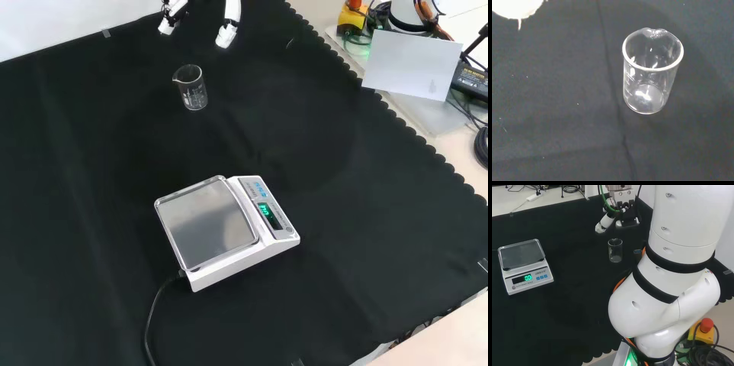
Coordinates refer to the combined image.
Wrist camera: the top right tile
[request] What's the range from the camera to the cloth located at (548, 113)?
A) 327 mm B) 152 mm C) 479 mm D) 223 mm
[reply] A
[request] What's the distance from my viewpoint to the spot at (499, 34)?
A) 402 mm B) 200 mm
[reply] A
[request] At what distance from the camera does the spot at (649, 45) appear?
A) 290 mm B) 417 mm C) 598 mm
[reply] A
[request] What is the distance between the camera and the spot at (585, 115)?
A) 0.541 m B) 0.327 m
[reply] B
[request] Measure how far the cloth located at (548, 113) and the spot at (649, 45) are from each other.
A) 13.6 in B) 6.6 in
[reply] B
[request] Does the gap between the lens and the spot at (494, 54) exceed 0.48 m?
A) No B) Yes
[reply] A
